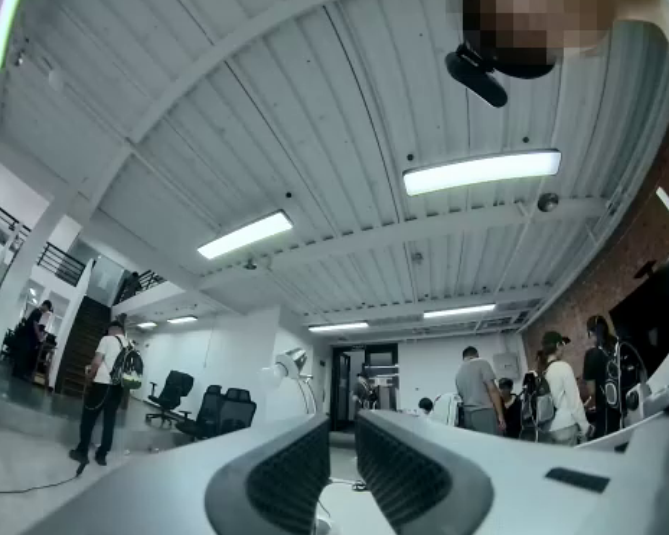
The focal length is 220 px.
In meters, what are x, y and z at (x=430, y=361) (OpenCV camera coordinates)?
(2.121, 2.020, 4.230)

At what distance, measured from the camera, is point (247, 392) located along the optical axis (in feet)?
8.33

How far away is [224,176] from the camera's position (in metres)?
1.99

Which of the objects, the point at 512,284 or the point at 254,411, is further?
the point at 512,284

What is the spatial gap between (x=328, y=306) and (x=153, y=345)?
4.92m

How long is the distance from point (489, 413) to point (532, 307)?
10.426 ft

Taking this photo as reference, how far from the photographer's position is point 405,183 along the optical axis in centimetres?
157.8

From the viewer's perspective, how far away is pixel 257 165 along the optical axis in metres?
1.92

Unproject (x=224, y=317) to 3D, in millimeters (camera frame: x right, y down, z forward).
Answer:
(-2487, 1072, 4516)

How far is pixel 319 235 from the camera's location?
8.815 ft

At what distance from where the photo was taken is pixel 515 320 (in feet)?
12.96

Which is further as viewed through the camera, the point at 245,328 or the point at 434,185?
the point at 245,328

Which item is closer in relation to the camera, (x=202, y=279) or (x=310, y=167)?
(x=310, y=167)

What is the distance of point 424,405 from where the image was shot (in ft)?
9.01

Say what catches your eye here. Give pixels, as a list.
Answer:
- lamp (299, 367)

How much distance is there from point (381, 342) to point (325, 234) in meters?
3.23

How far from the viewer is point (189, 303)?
4.21 meters

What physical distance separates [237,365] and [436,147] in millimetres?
4508
